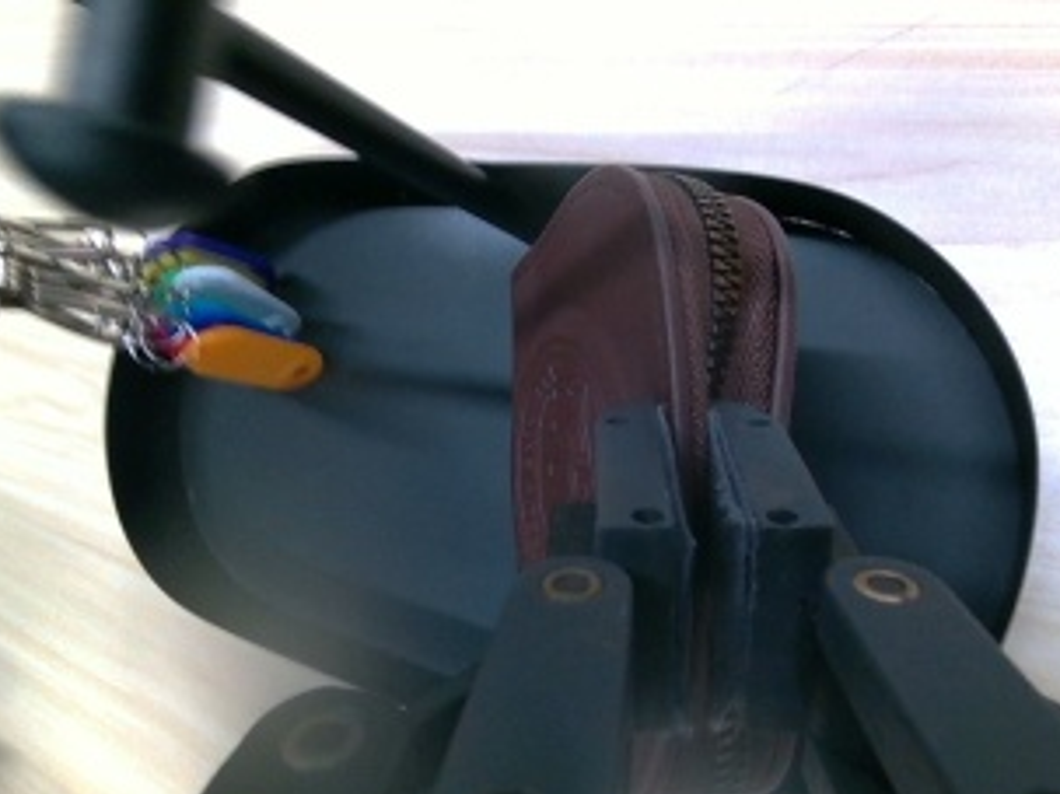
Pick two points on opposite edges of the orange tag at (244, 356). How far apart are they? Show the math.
Real size ≈ 4.4 cm
Edge pixels: (188, 345), (318, 371)
Apparent size = √((318 - 188)² + (371 - 345)²) = 133 px
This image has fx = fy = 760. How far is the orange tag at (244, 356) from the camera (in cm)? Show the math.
Depth = focal length × real size / apparent size = 760 × 4.4 / 133 = 25.1 cm
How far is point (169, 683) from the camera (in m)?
0.284
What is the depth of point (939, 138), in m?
0.192
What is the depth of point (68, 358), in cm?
33.4
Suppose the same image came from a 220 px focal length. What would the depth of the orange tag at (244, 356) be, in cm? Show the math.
Depth = focal length × real size / apparent size = 220 × 4.4 / 133 = 7.3 cm
